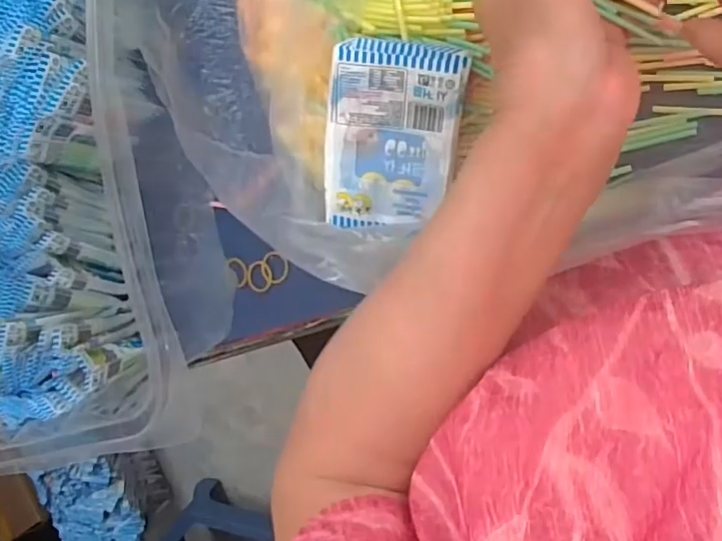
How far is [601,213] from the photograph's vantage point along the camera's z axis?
300 millimetres

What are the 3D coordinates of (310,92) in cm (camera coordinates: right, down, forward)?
(-3.5, -10.3, 36.0)

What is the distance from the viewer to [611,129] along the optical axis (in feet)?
0.775

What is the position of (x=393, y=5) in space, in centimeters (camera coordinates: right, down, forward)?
(1.0, -14.8, 33.0)

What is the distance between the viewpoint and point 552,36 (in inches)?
8.86

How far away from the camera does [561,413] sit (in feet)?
0.788

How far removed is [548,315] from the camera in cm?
30.7

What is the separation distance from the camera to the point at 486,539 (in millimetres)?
190

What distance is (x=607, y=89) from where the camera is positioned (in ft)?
0.755

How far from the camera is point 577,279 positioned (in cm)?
30.5

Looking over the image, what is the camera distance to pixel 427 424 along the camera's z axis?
268mm

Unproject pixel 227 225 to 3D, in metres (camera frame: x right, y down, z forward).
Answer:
(-0.098, -0.030, 0.437)
